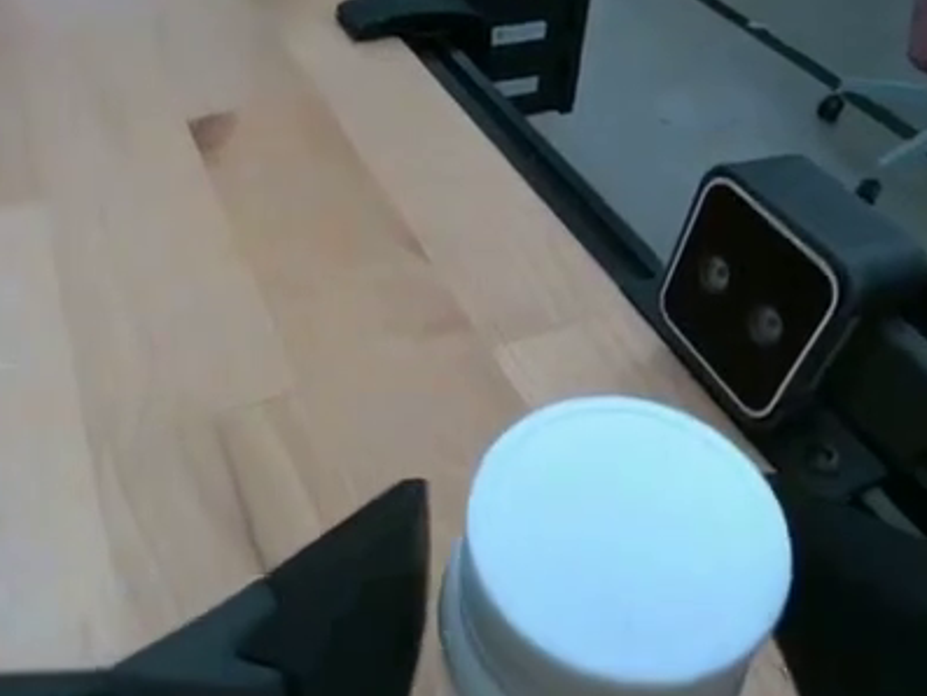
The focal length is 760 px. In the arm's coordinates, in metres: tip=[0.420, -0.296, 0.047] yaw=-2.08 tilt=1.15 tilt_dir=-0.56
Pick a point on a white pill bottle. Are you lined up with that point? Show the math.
White pill bottle: at (622, 552)
Going straight down, the gripper lands at: (582, 500)
Gap right in the picture: about 0.000 m
Gap up in the picture: about -0.022 m
Picture right, in the arm's axes = (cos(yaw), sin(yaw)) = (cos(-2.08), sin(-2.08)) = (-0.487, -0.873)
Picture up, in the arm's axes = (-sin(yaw), cos(yaw)) = (0.873, -0.487)
Move = gap right * picture right + gap up * picture up = 0.000 * (-0.487, -0.873) + (-0.022) * (0.873, -0.487) = (-0.019, 0.011) m
Goal = tip + move = (0.420, -0.296) + (-0.019, 0.011) = (0.401, -0.285) m
Length of the move = sqrt((-0.019)^2 + 0.011^2) = 0.022 m
Lined up (within 0.02 m)? 0.022 >= 0.02, so no
